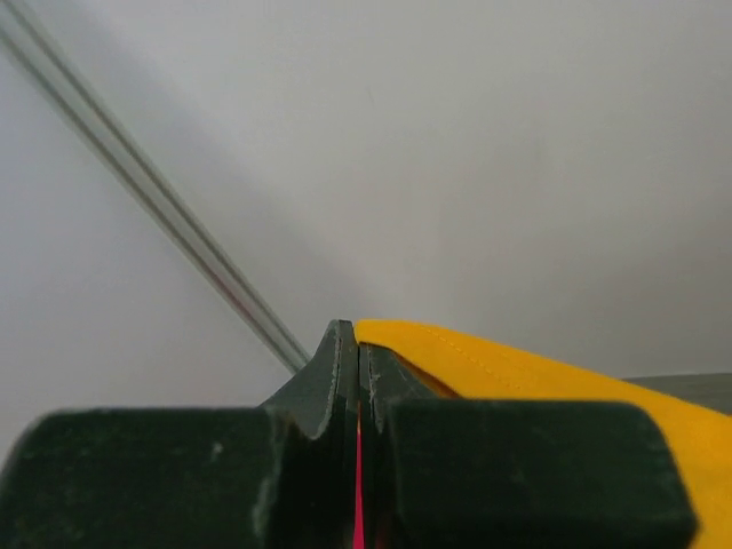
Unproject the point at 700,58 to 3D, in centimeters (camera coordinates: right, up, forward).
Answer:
(24.2, 15.8, 32.2)

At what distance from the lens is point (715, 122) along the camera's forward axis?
1.154 ft

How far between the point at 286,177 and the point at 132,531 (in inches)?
17.94

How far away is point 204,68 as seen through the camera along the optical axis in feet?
1.282

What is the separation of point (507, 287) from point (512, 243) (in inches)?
2.77

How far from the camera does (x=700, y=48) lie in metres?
0.318

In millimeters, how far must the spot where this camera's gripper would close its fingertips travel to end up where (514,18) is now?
294

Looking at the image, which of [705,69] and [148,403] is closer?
[705,69]

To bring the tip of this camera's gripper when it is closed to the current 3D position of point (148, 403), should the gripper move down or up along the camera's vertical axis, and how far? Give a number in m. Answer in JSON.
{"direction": "down", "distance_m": 0.113}

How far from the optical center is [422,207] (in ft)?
1.513

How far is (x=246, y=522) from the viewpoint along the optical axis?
1.16 inches

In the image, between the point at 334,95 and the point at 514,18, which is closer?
the point at 514,18

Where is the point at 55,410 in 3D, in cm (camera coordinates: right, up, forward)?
(-26.7, -11.4, 38.0)

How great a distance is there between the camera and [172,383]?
0.493 m

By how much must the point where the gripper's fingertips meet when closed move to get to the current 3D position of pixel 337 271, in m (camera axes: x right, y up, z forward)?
(-0.032, 0.025, 0.405)

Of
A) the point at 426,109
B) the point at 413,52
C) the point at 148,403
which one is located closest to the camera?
the point at 413,52

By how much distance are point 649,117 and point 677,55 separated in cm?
4.7

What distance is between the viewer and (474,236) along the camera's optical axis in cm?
47.7

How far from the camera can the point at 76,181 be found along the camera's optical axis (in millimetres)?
426

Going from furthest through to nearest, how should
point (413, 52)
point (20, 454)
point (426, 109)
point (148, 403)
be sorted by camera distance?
point (148, 403) > point (426, 109) > point (413, 52) > point (20, 454)

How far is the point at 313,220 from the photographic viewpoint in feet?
1.640

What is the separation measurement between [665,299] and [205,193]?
0.522m

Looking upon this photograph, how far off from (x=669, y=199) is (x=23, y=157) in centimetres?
57.8

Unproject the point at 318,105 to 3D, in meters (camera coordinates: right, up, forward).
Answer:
(-0.043, 0.153, 0.400)

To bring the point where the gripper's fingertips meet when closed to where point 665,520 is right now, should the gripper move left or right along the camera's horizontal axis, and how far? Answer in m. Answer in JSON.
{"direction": "right", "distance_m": 0.023}

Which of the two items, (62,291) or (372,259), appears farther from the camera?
(372,259)

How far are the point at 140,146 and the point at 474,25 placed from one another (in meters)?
0.345
